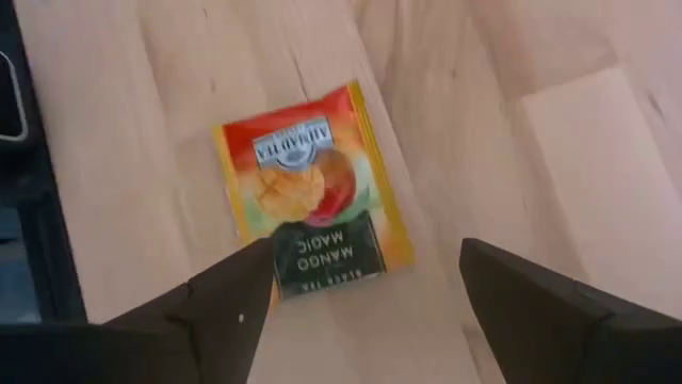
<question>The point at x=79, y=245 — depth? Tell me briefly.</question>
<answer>6 in or so.</answer>
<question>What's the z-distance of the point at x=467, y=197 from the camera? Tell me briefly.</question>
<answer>Approximately 5 in.</answer>
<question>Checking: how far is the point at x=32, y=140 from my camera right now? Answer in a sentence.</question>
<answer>The point at x=32, y=140 sits about 6 in away.</answer>
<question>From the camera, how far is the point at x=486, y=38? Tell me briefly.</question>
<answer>6 in.</answer>
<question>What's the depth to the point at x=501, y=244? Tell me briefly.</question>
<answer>Roughly 5 in.</answer>
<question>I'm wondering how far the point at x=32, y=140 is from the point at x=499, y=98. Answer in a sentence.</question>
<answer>It comes to 8 in.</answer>
